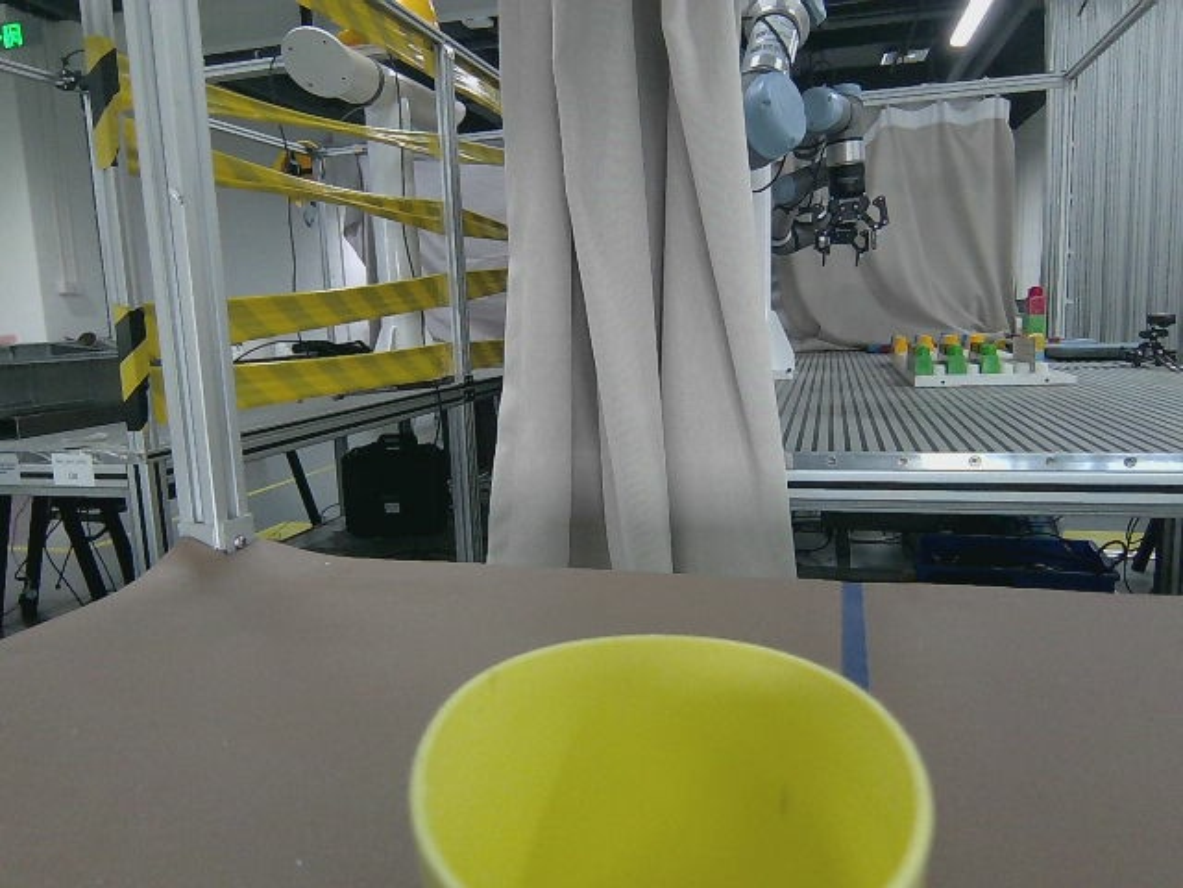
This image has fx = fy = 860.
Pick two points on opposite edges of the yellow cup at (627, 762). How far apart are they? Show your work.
Actual span ≈ 7.6 cm
Edges: (414, 762), (921, 762)
Span in pixels = 921 − 414 = 507 px
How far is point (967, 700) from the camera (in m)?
0.325
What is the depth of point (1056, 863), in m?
0.231
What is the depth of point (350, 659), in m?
0.384
